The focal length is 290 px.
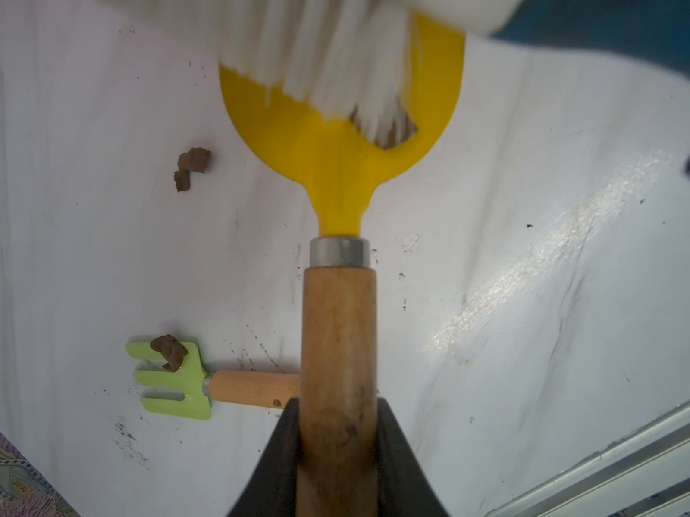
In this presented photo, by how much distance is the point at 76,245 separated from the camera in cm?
25.9

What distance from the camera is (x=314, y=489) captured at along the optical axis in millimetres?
71

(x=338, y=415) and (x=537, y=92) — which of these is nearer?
(x=338, y=415)

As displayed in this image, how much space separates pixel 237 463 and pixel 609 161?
0.36 meters

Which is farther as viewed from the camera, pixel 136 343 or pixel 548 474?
pixel 136 343

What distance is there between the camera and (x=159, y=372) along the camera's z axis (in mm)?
262

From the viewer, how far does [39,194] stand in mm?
255

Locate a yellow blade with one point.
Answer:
(330,148)

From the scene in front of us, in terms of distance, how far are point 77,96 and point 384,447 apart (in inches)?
12.36

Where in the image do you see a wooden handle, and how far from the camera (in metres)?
[339,340], 0.076 metres

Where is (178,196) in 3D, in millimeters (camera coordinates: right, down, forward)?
(-130, -46, 222)

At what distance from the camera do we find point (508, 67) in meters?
0.16

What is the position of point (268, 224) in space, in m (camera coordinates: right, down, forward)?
(-0.056, -0.024, 0.211)

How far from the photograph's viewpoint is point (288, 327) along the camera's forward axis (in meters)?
0.23

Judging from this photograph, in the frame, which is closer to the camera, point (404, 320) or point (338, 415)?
point (338, 415)

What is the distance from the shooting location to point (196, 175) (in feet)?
0.70

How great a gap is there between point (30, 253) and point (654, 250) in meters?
0.49

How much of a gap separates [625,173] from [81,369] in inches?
18.60

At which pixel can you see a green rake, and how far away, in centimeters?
(173, 380), 25.9 centimeters

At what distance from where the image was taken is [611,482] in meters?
0.20
